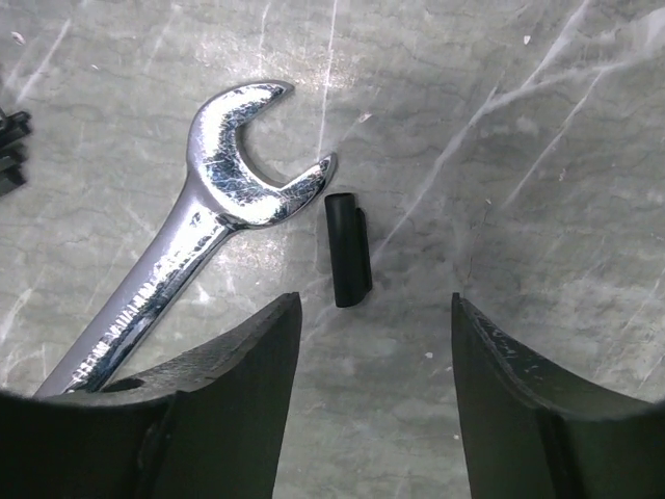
Edge to edge, how wide is the cap at 347,250?
1.5 centimetres

The cap at 347,250 — how long is it?
4.3 centimetres

distance from camera to the wrench at 214,198?
15.8 centimetres

